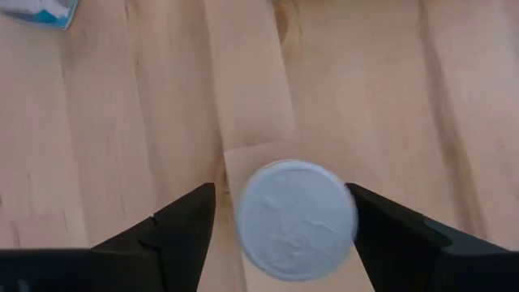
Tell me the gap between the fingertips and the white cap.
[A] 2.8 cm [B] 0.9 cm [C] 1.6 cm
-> [A] 2.8 cm
